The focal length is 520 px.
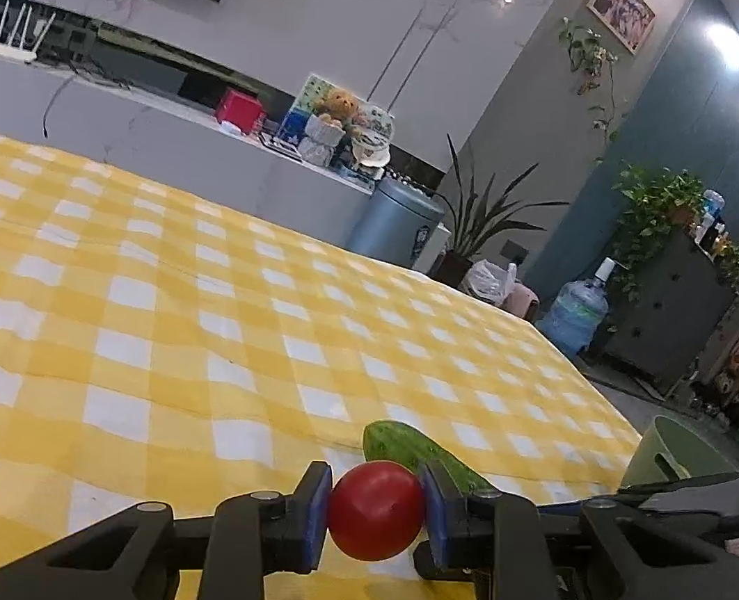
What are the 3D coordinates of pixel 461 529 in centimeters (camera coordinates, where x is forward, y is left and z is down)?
(9.6, -1.8, 4.6)

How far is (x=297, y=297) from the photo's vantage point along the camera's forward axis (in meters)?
0.422

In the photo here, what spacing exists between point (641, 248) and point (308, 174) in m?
1.896

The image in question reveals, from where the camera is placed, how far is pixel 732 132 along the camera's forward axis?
267.2cm

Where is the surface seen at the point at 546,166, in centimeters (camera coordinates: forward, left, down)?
(234.5, -83.9, -65.3)

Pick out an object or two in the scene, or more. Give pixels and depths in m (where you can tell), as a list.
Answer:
- small red tomato [374, 523]: 0.121 m
- bowl [682, 456]
- cucumber [412, 450]
- yellow checked tablecloth [102, 338]: 0.245 m

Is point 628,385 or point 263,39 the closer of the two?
point 263,39

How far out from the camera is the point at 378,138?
6.342 feet

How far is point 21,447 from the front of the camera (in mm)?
160

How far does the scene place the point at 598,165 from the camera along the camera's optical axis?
2.432 m

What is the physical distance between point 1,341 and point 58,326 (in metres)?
0.035

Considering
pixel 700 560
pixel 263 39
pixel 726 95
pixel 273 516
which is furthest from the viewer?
pixel 726 95

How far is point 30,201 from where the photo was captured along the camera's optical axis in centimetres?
32.6

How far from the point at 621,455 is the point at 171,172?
4.871 feet

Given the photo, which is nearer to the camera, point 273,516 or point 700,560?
point 700,560

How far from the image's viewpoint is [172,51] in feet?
5.184

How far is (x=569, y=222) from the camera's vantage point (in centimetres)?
255.1

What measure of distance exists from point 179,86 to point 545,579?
1.914 meters
